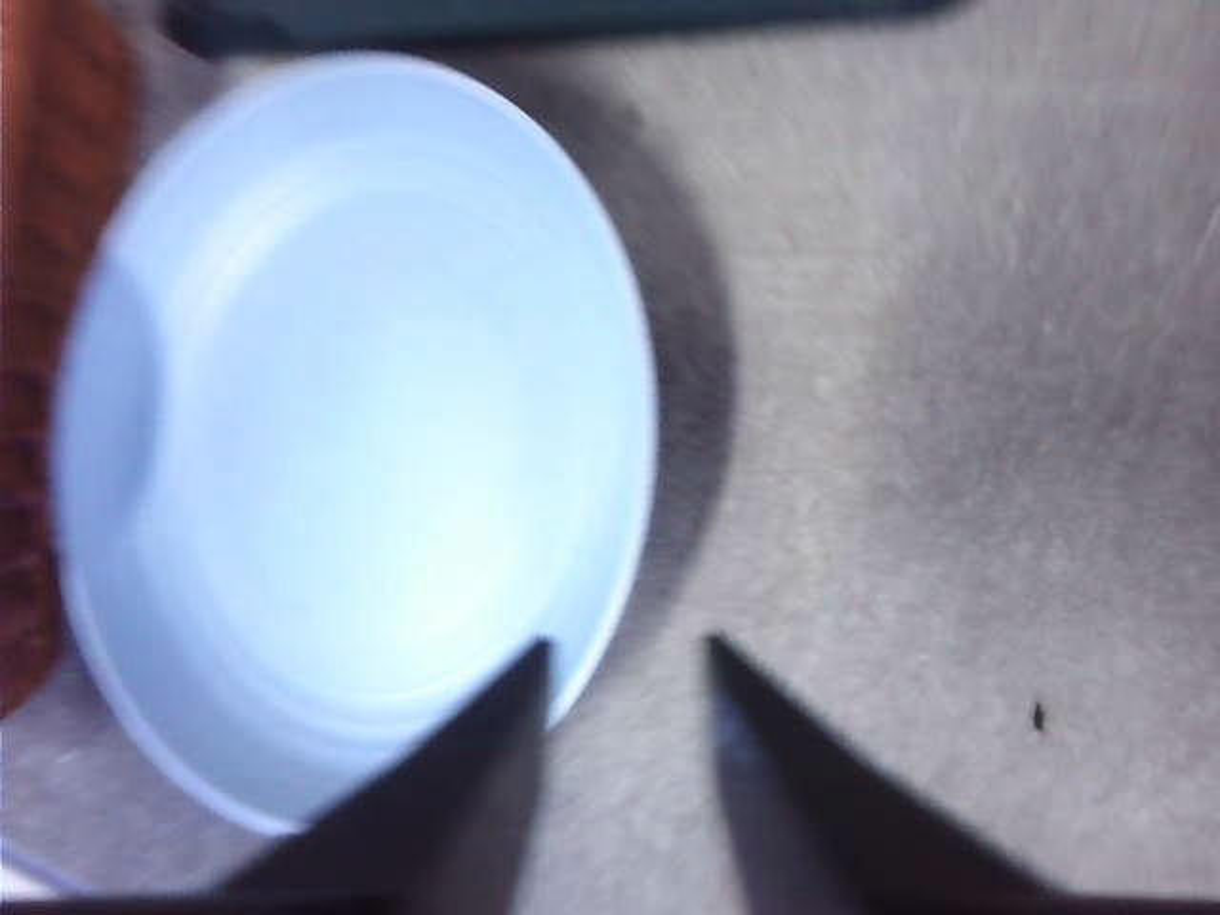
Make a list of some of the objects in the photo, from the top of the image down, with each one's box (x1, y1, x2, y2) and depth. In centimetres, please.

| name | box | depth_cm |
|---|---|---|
| brown woven basket | [0, 0, 135, 717] | 25.9 |
| light blue plate | [53, 53, 656, 831] | 24.8 |

